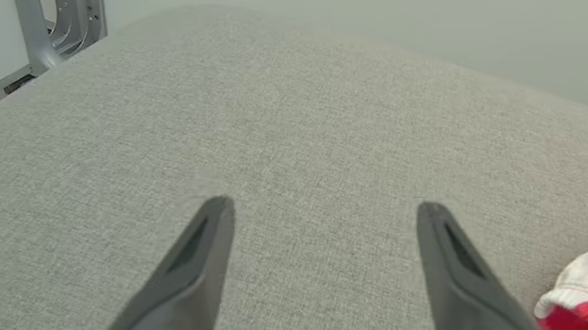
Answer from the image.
- how far between point (351, 321) and point (571, 215)
A) 16.8 centimetres
B) 11.3 centimetres
- A)
- Which object lies further away from the lens, point (79, 240) or point (522, 33)?
A) point (79, 240)
B) point (522, 33)
- B)
- Distance, point (79, 240) to point (175, 59)?
A) 18.7 centimetres
B) 28.6 centimetres
- A)
- Looking at this photo, what's the depth of point (14, 327)?
A) 18.6 centimetres
B) 8.7 centimetres
C) 4.0 centimetres
- A)
- Compute the depth of point (351, 321) in camera coordinates.
A) 20.7 centimetres
B) 29.7 centimetres
- A)
- Which of the two, point (571, 215) or point (574, 28), is further from the camera?
A) point (571, 215)
B) point (574, 28)
- B)
- camera to point (175, 59) distance pls
A) 92.6 centimetres
B) 147.2 centimetres
C) 36.6 centimetres
D) 58.2 centimetres
- C)
